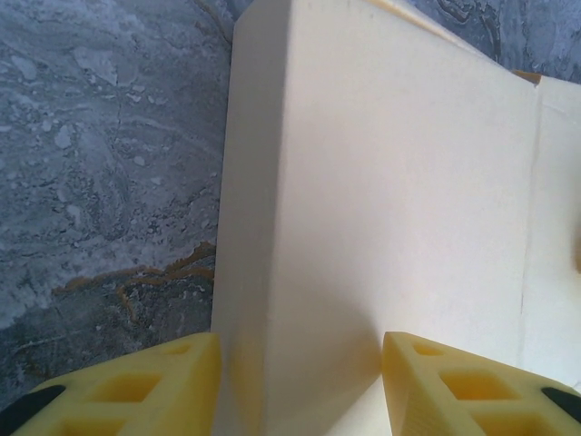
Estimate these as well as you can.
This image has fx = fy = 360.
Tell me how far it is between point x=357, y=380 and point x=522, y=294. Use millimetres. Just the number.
76
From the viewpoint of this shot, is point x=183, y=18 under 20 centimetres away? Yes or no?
Yes.
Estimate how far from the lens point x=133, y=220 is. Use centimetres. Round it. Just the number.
10
